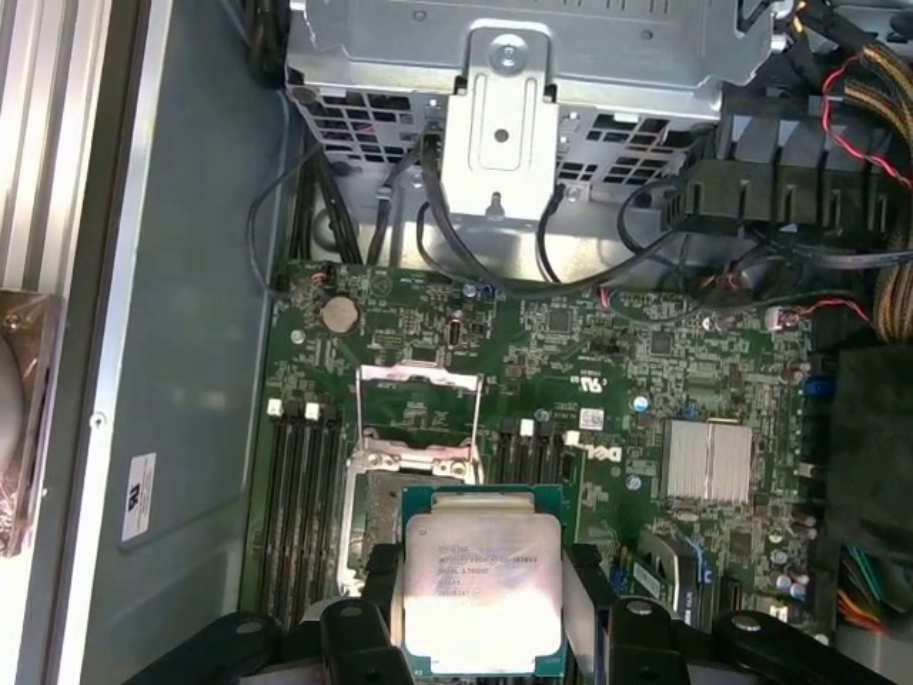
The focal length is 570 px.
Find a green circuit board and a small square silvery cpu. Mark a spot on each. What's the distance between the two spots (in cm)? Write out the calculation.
Green circuit board: at (601, 381), depth ≈ 31.7 cm
Small square silvery cpu: at (482, 560), depth ≈ 15.0 cm
Difference in the image plane ≈ 8.4 cm
Depth difference = 31.7 - 15.0 = 16.7 cm
Straight-line distance = √(difference in the image plane² + depth difference²) = √(8.4² + 16.7²) = 18.7 cm
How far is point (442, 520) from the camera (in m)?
0.15
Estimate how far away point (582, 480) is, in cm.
31.3
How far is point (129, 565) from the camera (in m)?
0.20
